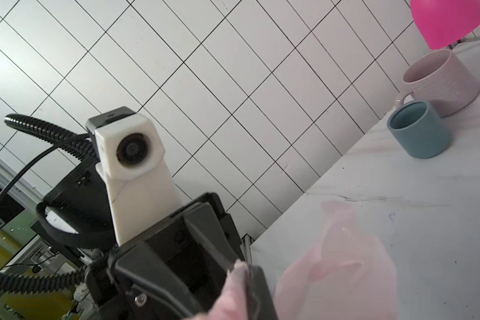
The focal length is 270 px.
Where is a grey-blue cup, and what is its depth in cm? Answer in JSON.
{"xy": [419, 130], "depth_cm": 44.6}
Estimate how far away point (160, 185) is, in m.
0.189
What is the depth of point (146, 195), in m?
0.185
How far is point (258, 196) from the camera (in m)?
0.719
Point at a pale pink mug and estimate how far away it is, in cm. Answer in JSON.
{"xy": [438, 80], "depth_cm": 48.0}
